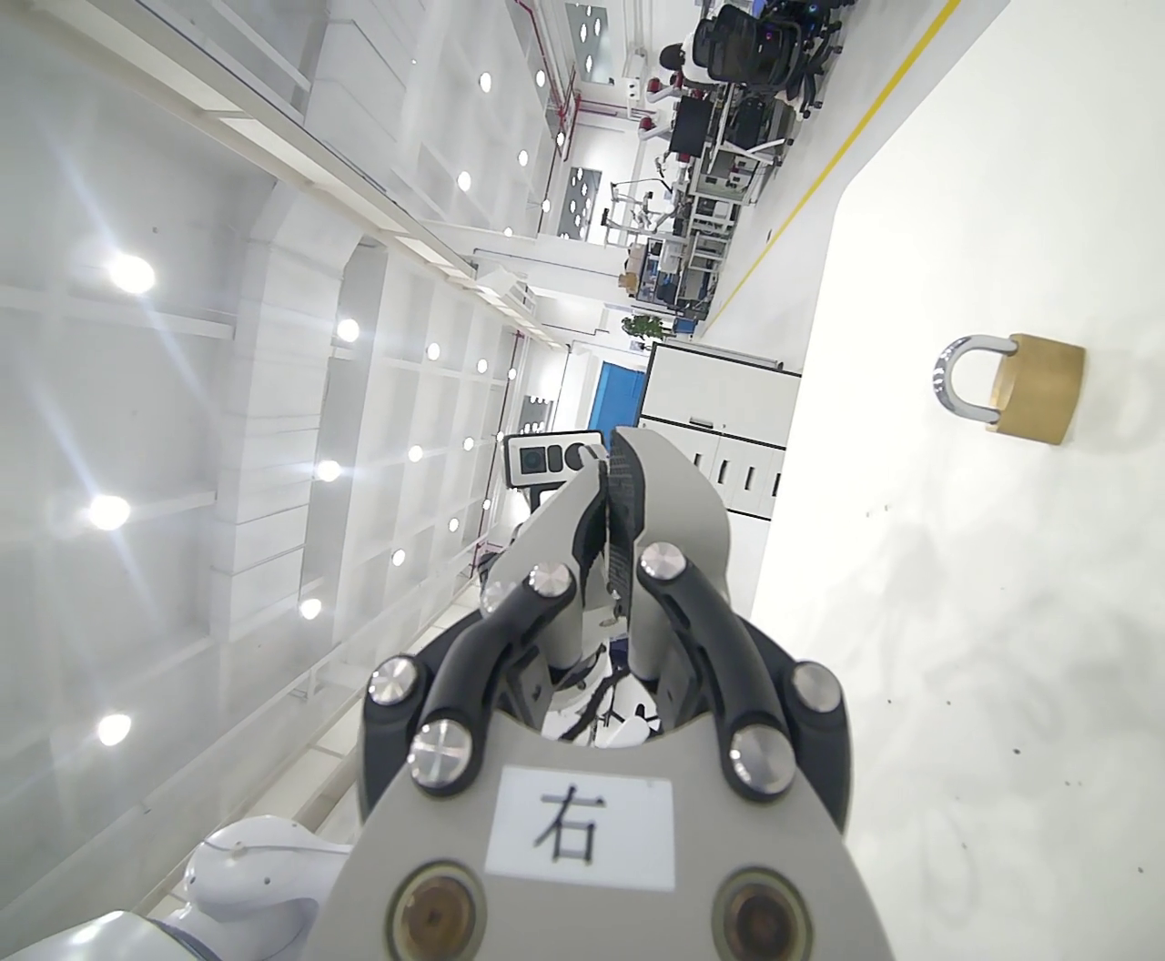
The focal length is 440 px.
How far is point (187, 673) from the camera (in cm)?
287.3
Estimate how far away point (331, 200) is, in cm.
307.5
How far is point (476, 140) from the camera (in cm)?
461.9
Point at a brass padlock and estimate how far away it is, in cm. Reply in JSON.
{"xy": [1041, 375], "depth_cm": 17.3}
